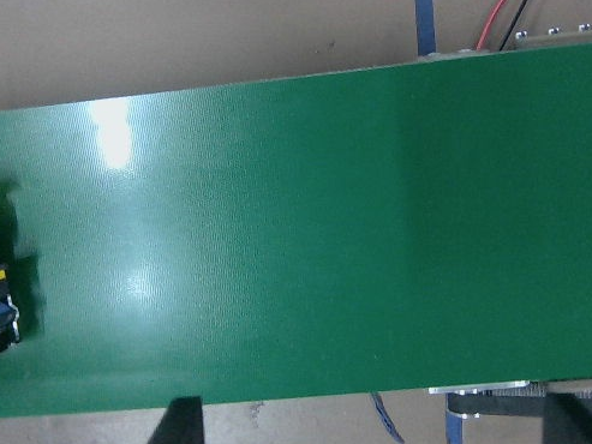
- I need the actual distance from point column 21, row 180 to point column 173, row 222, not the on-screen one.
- 7.9 cm
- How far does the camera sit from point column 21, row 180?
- 28.2 cm
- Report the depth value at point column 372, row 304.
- 26.2 cm
